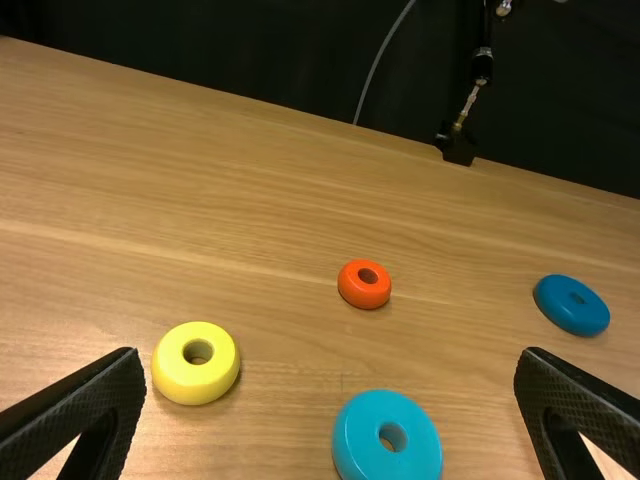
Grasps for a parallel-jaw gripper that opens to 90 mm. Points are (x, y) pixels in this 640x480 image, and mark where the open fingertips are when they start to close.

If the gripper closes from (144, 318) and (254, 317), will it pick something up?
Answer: No

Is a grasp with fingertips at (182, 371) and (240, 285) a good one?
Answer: No

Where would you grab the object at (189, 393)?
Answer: [[132, 369], [255, 372]]

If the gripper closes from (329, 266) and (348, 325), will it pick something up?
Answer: No

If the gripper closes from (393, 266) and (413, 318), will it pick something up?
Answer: No

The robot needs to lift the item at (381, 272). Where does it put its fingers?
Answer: [[326, 272], [399, 308]]

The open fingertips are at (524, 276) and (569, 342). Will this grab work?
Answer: No

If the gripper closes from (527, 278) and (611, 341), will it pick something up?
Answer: Yes

